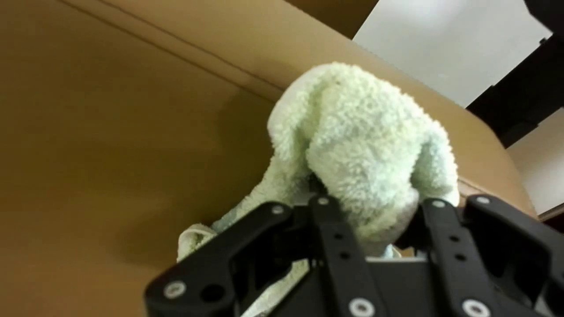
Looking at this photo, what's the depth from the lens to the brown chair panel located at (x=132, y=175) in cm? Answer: 17.8 cm.
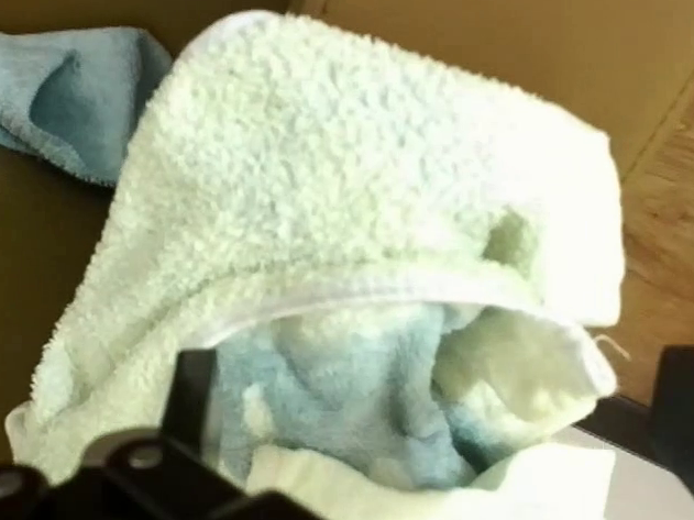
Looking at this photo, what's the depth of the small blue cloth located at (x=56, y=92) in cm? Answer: 45.2 cm.
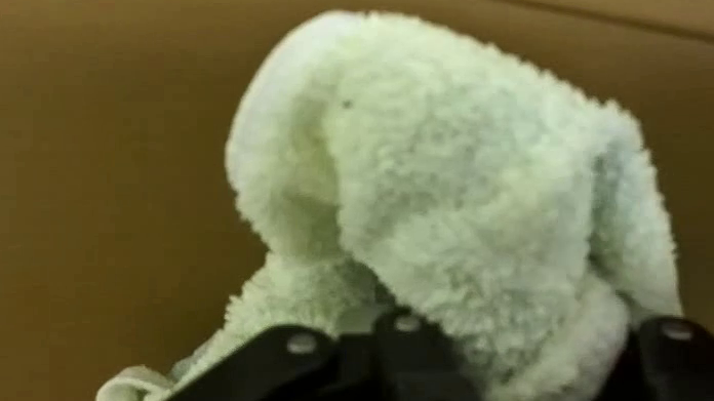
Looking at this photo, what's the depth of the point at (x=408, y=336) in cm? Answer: 12.1 cm.
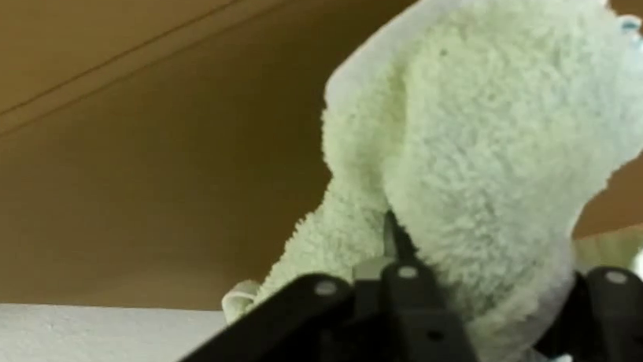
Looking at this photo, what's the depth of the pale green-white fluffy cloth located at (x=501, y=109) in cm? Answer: 12.7 cm.
